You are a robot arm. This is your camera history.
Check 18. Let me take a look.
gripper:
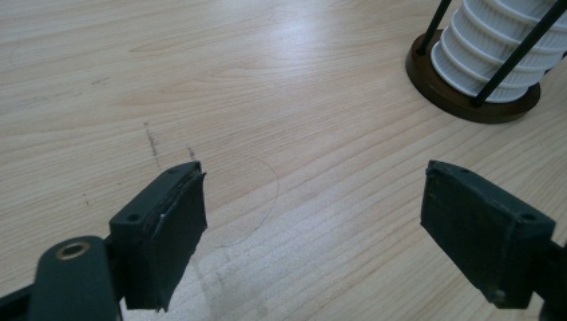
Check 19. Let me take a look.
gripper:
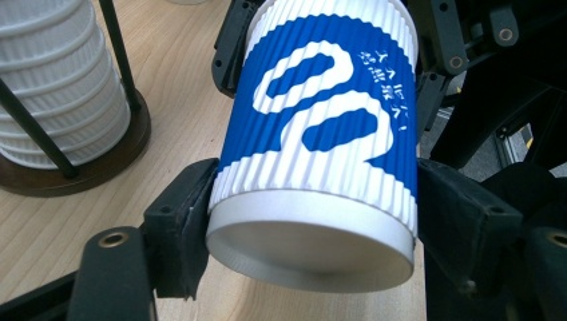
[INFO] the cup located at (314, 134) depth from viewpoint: 65 mm
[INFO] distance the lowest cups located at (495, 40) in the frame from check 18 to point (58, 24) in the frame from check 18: 339 mm
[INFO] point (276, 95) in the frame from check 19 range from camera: 71 mm
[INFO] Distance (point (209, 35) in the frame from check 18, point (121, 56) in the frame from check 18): 74 mm
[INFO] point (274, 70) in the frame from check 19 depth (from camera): 74 mm
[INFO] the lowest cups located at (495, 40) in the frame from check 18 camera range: 188 mm
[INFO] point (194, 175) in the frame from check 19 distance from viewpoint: 84 mm
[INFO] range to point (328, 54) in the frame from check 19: 73 mm
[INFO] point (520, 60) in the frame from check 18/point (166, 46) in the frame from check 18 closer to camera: point (520, 60) in the frame from check 18
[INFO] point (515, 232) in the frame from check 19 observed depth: 62 mm
